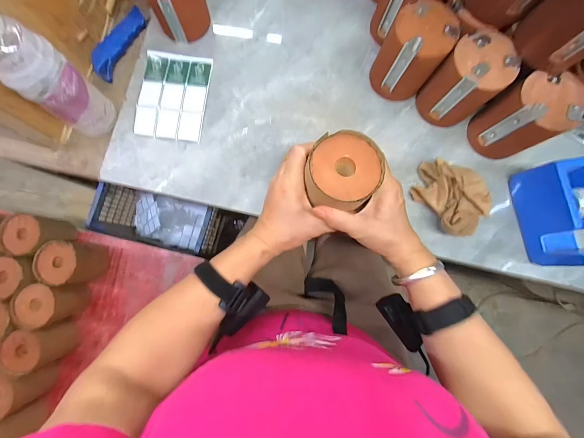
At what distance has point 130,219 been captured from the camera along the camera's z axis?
3.358 feet

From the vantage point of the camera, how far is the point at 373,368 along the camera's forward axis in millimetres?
246

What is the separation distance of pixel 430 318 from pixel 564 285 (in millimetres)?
248

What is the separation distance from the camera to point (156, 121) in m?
0.423

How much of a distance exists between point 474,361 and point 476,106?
32.8cm

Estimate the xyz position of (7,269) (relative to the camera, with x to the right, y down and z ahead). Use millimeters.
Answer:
(-555, 99, 533)

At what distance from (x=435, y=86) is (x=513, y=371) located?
0.347 metres

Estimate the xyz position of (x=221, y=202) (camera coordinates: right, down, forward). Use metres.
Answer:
(-0.104, -0.025, 0.413)

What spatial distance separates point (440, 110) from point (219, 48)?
344 mm

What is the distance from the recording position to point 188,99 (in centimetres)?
43.2

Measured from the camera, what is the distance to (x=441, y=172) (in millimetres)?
404

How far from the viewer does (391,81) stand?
1.354ft

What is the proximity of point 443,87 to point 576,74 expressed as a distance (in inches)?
5.38

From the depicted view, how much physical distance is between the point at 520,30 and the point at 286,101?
0.967ft

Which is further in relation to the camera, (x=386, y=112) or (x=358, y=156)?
(x=386, y=112)

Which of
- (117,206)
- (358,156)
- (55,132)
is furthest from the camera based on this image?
(117,206)

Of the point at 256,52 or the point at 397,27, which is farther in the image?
the point at 256,52

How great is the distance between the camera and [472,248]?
421mm

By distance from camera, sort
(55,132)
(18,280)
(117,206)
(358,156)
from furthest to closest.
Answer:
1. (117,206)
2. (18,280)
3. (55,132)
4. (358,156)

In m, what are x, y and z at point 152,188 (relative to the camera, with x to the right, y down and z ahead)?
(-0.207, -0.046, 0.414)

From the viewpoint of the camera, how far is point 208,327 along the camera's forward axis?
30.9 cm

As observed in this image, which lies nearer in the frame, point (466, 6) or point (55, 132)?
point (466, 6)

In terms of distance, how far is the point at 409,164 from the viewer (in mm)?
437
